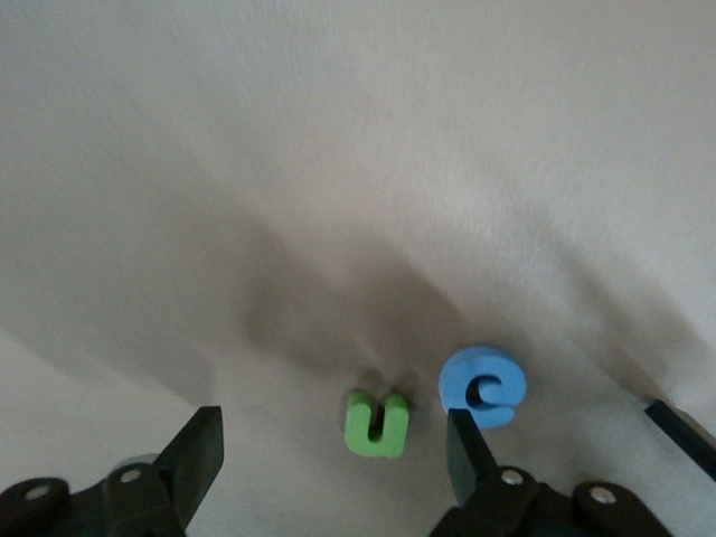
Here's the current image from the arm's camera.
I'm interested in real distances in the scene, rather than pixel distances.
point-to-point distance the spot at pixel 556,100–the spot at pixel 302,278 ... 99 mm.
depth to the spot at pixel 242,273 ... 149 mm.
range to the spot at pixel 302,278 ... 150 mm.
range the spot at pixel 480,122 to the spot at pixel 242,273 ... 93 mm.
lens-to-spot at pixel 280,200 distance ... 142 mm.
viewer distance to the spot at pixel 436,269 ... 150 mm.
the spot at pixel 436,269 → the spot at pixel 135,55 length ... 115 mm.
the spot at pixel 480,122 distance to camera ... 136 mm.
